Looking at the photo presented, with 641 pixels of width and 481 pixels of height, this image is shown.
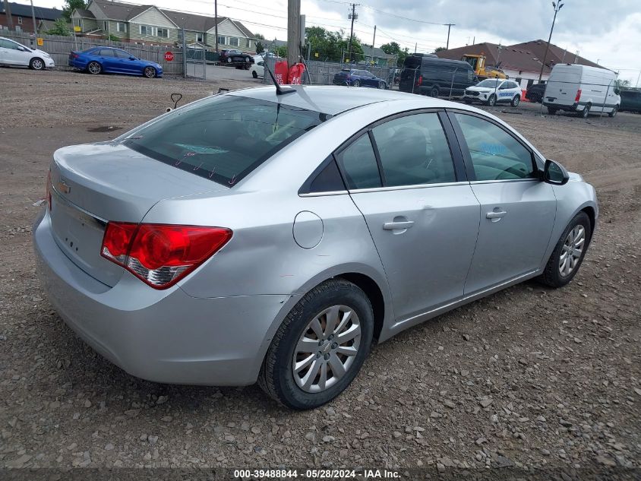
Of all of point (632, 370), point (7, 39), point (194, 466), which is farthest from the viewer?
point (7, 39)

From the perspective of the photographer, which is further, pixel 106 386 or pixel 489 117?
pixel 489 117

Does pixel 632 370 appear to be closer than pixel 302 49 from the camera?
Yes

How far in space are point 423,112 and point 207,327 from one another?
1.97 m

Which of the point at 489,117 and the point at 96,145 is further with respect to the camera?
the point at 489,117

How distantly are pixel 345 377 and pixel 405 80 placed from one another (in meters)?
28.3

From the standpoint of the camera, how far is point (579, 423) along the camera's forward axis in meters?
2.91

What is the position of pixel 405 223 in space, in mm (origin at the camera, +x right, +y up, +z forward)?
(481, 94, 2974)

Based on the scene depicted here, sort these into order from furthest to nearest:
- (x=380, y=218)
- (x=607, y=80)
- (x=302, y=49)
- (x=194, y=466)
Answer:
(x=607, y=80) > (x=302, y=49) > (x=380, y=218) > (x=194, y=466)

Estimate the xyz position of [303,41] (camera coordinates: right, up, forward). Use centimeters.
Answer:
(-37, 428, 1137)

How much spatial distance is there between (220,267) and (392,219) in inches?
41.7

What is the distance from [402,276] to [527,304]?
183cm

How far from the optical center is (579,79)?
27.2 meters

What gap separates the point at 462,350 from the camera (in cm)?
358

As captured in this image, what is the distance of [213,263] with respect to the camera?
227 centimetres

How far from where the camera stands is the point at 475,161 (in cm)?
358

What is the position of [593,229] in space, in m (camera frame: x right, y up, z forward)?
(2.52, 0.11, 4.88)

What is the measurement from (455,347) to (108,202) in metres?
2.42

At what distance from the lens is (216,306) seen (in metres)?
2.31

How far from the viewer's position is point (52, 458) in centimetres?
236

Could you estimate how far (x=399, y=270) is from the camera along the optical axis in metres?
3.01

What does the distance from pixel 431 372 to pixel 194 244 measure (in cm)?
180

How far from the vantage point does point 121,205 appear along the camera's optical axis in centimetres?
231
